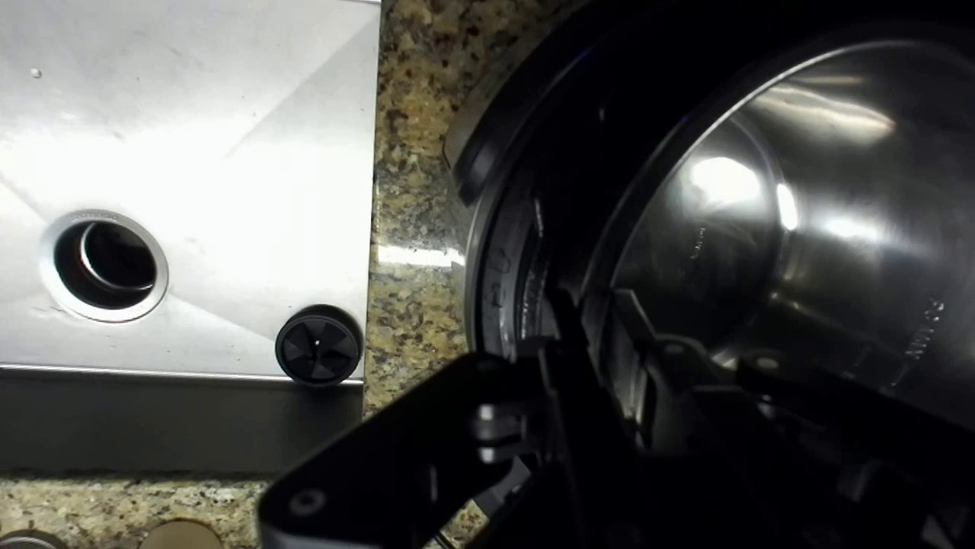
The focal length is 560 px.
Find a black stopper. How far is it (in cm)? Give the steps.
Location: (319, 345)
Edges: (318, 305), (318, 386)
Apparent span = 386 − 305 = 81 px
True span ≈ 8.3 cm
Distance from the camera = focal length × true span ÷ apparent span = 560 × 8.3 ÷ 81 = 57.4 cm
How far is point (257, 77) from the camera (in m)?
0.490
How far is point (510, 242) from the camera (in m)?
0.186
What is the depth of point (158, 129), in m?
0.498
